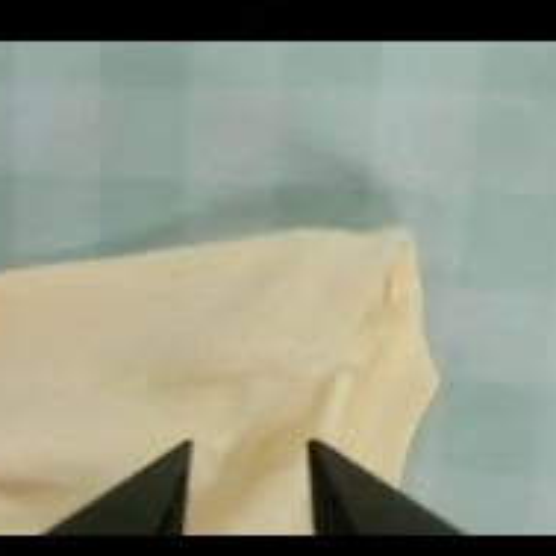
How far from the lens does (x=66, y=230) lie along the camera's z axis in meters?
0.31

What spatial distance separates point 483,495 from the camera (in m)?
0.29

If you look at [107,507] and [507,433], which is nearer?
[107,507]

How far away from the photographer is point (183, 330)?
0.27 m

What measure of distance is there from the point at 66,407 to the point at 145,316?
0.170 feet

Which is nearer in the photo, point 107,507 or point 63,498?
point 107,507

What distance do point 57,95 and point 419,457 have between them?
227 mm

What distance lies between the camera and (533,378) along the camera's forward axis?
289 millimetres

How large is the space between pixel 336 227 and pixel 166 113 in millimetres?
90

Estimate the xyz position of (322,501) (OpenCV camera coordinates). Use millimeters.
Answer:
(12, 59, 175)

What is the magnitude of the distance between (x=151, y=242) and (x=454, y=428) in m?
0.16

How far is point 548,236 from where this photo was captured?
28.6cm

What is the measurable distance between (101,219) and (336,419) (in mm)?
137

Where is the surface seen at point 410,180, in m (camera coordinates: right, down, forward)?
(0.056, -0.041, 0.291)

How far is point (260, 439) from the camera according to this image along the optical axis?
0.28 meters

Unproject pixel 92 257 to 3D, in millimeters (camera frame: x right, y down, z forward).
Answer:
(-85, -9, 307)

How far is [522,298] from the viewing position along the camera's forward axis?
28.8cm

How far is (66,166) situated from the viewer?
305 millimetres

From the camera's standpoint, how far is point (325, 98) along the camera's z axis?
11.53 inches

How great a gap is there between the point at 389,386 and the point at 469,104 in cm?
12.1

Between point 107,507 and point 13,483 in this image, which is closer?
point 107,507
